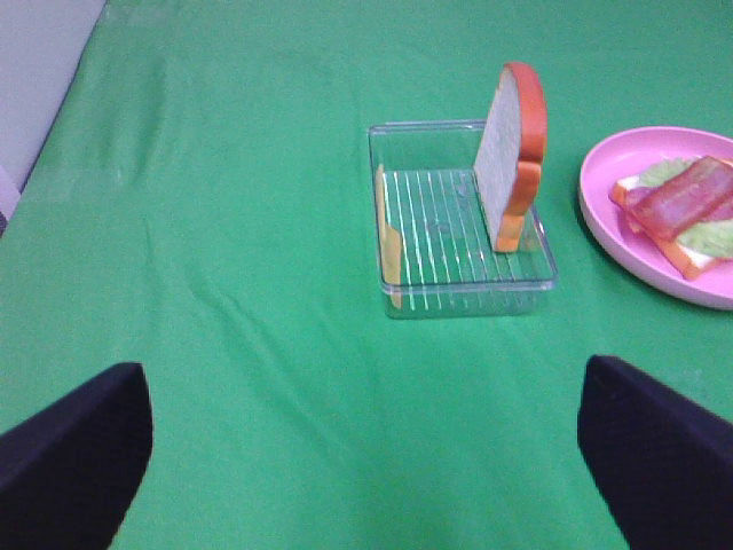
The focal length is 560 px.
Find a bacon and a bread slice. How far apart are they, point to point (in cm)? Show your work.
Bacon: pixel (691, 197), depth ≈ 49.4 cm
Bread slice: pixel (507, 166), depth ≈ 44.5 cm
Offset in the image plane ≈ 17.1 cm
Depth offset = 49.4 - 44.5 = 4.9 cm
Straight-line distance = √(offset in the image plane² + depth offset²) = √(17.1² + 4.9²) = 17.8 cm
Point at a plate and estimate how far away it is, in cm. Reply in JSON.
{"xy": [630, 151], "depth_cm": 56.2}
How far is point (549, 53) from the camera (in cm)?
69.8
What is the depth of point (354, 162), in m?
0.568
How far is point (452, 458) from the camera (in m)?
0.383
